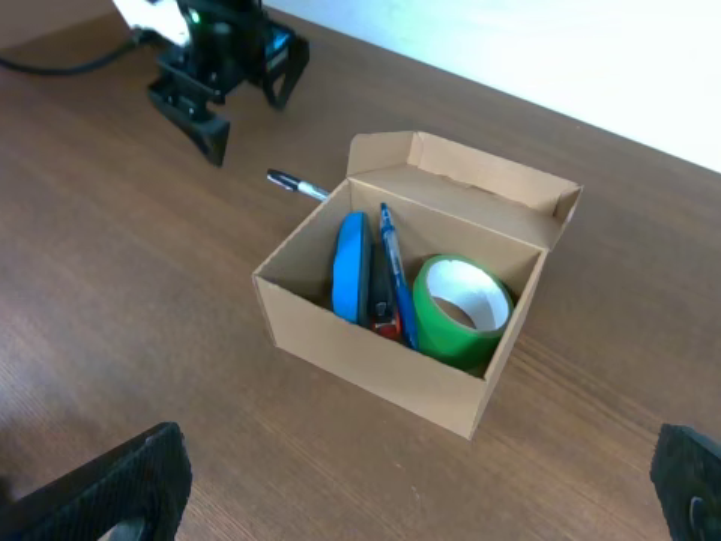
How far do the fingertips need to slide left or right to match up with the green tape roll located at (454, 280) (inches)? I'd say 0.9 in to the right.
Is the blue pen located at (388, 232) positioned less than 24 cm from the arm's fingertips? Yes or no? No.
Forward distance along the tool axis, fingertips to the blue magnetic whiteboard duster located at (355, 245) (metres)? 0.322 m more.
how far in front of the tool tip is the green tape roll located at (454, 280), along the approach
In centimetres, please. Looks like 32.4 cm.
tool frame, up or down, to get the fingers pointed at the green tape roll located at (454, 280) For pointing at the green tape roll located at (454, 280), the required vertical shift in the end effector's frame is down.
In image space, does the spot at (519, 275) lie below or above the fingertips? The spot at (519, 275) appears above the fingertips in the picture.
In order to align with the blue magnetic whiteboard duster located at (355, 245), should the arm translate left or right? Left.
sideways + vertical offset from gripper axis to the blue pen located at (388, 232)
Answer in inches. The alignment correction needed for the blue pen located at (388, 232) in the gripper's own frame is 1.4 in to the left and 3.0 in down.
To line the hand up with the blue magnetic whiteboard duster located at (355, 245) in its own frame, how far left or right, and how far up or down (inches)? Shift 2.5 in to the left and 3.4 in down.
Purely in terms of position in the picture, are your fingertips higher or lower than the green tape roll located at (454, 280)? The fingertips are lower in the picture.
